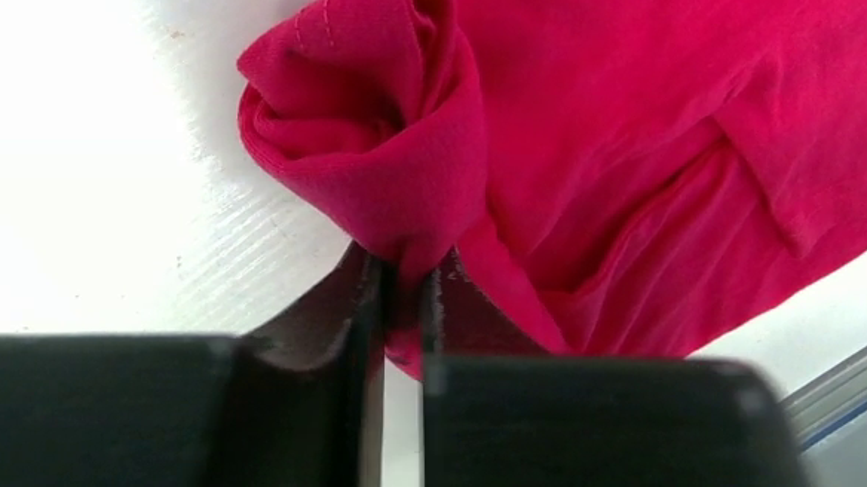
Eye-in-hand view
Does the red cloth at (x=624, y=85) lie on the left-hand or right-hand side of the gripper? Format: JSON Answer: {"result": "right"}
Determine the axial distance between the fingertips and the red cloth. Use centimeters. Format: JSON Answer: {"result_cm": 4.3}
